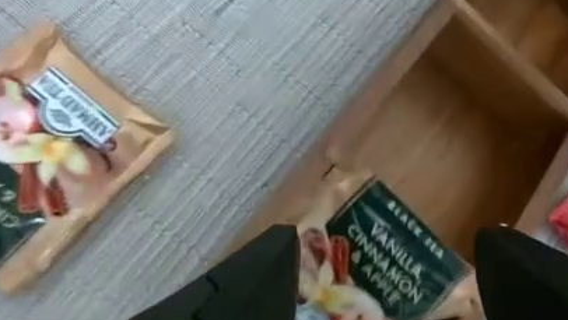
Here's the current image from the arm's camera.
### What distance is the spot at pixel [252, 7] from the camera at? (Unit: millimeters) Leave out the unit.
200

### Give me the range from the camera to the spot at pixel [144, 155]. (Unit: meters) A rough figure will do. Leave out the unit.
0.18

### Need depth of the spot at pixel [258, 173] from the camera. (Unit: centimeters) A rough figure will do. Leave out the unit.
19

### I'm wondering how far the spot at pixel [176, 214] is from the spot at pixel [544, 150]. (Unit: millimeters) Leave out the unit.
148

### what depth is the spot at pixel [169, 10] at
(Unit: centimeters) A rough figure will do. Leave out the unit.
20

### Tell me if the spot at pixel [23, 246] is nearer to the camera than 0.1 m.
no

